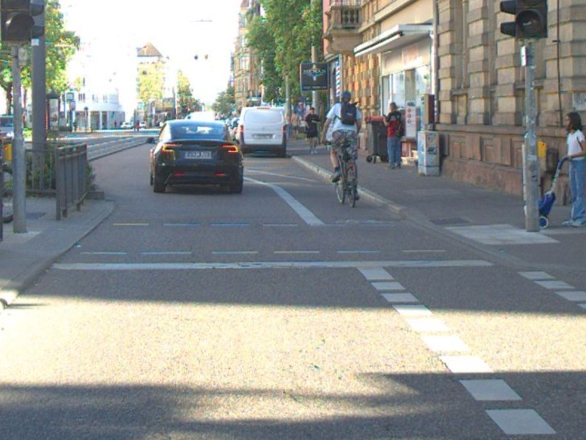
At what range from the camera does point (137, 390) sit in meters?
7.06

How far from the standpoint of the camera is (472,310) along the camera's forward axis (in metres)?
9.82

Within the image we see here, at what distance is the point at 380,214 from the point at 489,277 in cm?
843

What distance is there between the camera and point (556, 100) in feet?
69.5

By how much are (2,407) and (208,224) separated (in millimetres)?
11195

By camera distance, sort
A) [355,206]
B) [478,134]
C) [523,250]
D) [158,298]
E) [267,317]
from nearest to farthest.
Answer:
[267,317] < [158,298] < [523,250] < [355,206] < [478,134]

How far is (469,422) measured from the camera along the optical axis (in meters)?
6.37

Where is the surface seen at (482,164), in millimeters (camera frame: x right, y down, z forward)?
(3834, -1074, 26266)

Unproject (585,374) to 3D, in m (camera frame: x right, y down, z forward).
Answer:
(1.66, 0.83, 7.47)

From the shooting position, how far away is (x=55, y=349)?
820 cm

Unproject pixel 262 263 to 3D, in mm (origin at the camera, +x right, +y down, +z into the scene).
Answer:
(-299, 409, 12838)

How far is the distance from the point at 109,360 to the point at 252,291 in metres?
3.11

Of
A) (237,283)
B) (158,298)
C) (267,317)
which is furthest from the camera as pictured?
(237,283)

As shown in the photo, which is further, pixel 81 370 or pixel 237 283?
pixel 237 283

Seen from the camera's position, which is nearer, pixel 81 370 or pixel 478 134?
pixel 81 370

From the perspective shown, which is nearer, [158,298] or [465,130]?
[158,298]

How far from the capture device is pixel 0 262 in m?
12.3

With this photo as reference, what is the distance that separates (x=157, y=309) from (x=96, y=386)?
268cm

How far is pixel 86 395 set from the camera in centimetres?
703

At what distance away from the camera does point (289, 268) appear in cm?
1234

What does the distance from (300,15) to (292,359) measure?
208ft

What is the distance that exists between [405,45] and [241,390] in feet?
101

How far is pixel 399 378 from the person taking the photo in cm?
739
